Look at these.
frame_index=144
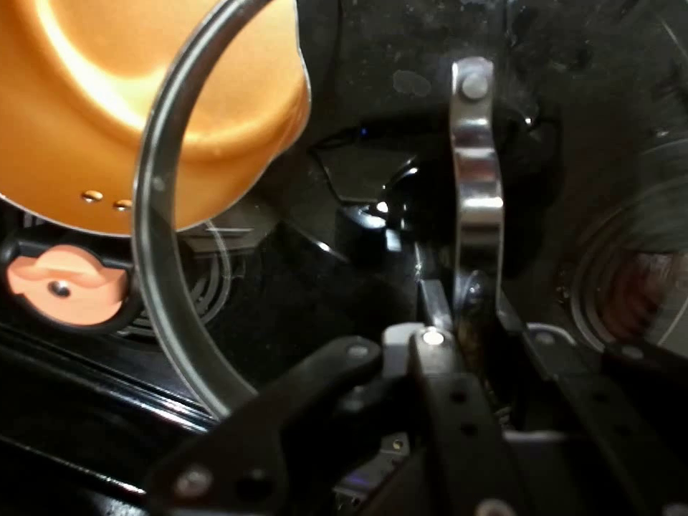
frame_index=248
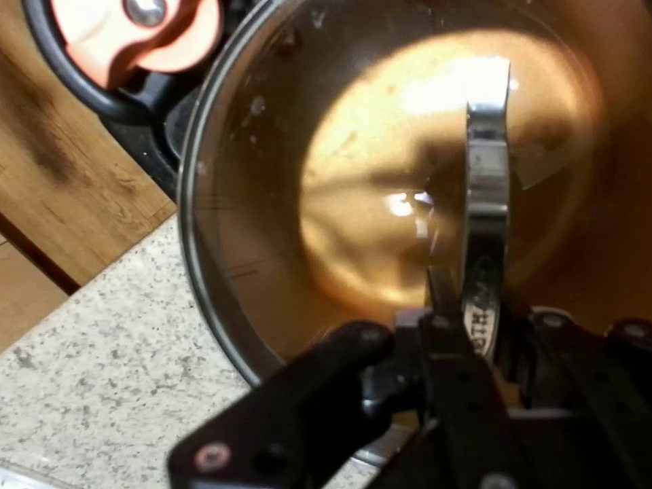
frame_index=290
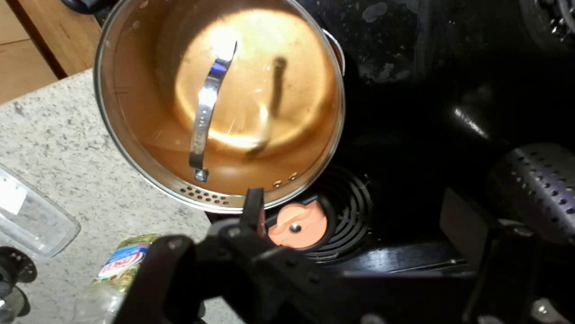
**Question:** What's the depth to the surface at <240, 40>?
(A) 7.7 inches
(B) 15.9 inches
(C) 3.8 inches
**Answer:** B

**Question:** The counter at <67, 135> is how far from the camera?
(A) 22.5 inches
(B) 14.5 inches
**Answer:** A

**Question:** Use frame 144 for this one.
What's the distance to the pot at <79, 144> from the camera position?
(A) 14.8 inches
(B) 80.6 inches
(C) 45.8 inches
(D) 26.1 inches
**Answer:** A

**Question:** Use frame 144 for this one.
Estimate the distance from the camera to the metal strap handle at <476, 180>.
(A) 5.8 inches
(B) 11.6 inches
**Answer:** A

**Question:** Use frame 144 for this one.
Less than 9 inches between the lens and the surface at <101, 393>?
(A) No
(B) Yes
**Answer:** A

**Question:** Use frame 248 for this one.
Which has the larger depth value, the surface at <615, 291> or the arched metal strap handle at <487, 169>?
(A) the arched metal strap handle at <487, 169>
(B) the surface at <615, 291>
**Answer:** B

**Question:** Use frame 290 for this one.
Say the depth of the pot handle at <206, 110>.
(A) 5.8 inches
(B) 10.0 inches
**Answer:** B

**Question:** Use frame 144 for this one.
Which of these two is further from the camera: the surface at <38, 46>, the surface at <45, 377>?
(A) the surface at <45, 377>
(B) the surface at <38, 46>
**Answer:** A

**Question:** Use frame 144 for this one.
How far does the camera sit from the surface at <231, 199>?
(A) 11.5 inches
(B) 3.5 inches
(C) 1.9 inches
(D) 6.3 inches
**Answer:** A

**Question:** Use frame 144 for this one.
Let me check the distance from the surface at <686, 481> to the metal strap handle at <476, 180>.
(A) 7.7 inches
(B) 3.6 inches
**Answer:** B

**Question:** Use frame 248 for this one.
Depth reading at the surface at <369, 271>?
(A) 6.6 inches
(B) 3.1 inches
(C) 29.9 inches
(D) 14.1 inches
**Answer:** D

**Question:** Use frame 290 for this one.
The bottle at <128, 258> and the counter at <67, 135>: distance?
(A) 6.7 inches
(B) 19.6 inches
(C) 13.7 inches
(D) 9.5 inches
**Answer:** D

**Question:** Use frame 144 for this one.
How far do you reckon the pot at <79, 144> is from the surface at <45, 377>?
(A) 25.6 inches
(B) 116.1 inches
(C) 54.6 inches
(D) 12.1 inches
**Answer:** D

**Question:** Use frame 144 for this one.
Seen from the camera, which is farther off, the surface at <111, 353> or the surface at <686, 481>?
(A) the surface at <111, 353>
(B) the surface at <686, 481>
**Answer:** A

